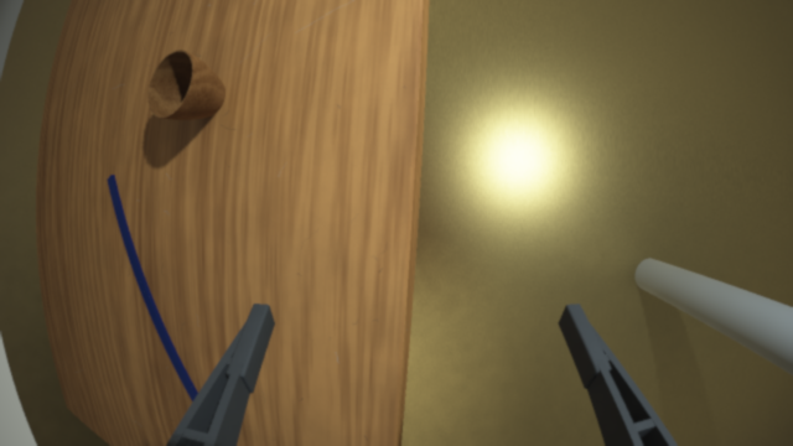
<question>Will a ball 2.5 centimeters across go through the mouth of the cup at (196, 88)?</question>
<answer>Yes</answer>
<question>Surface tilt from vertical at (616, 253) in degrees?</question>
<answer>90</answer>
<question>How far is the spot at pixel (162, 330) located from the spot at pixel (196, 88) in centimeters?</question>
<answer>21.1</answer>
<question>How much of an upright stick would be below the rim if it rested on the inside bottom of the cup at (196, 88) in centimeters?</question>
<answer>4.2</answer>
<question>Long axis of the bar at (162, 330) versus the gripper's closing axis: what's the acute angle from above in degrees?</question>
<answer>62</answer>
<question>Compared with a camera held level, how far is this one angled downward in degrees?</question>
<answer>77</answer>
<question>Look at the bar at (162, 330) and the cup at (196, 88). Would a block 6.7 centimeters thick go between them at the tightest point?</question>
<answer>Yes</answer>
